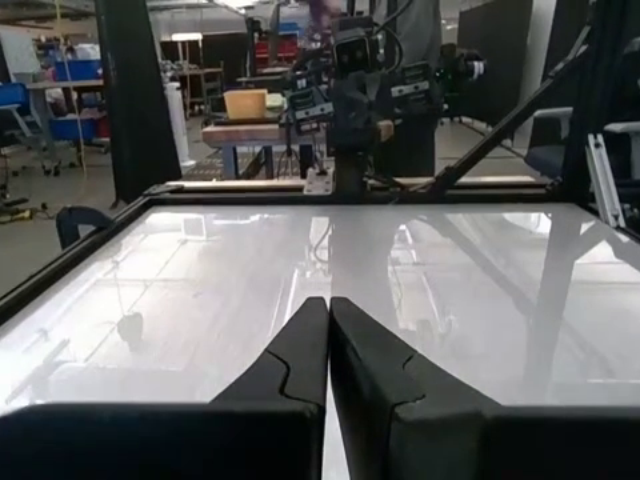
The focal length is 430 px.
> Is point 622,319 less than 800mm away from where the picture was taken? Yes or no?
Yes.
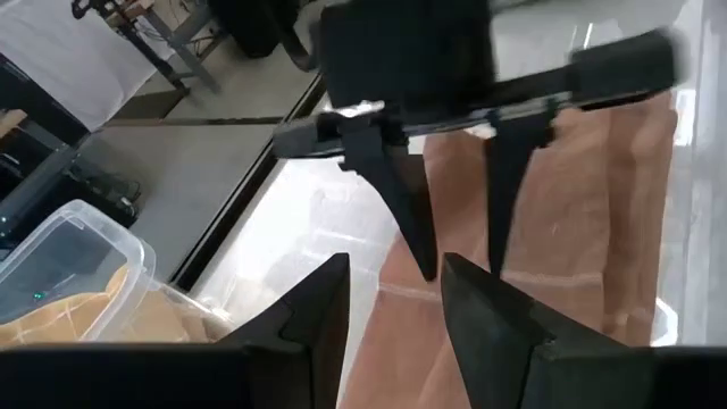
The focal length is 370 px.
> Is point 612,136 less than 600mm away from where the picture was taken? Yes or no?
Yes.
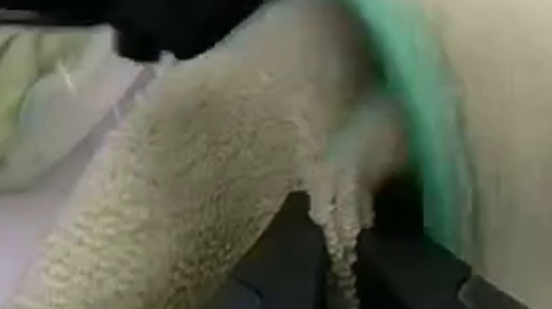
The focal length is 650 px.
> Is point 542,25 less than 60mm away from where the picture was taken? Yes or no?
No.
